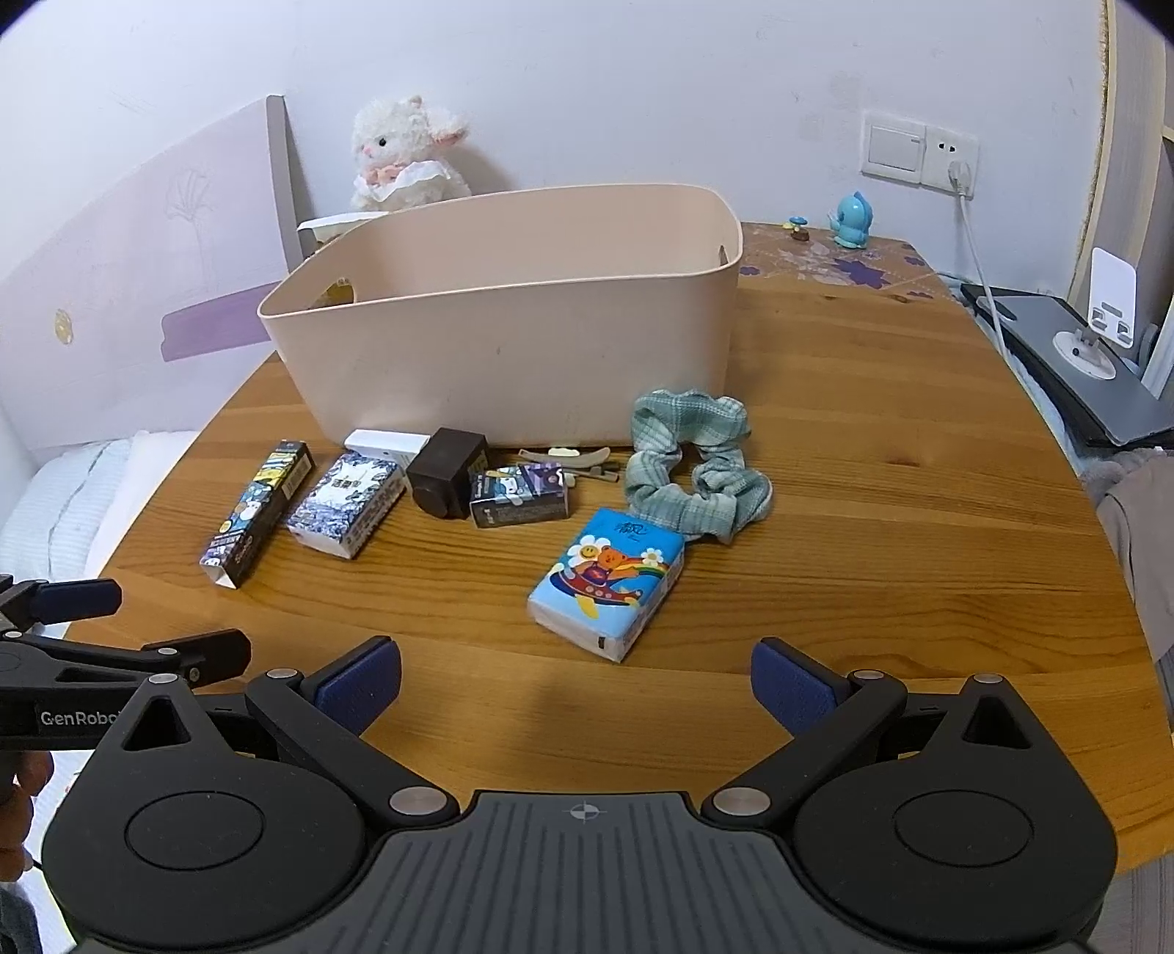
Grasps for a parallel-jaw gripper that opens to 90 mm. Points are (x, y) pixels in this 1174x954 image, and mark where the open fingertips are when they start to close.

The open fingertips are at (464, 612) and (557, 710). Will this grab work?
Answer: No

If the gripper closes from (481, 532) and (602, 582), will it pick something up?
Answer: No

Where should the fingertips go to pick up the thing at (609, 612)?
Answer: [[548, 560], [679, 617]]

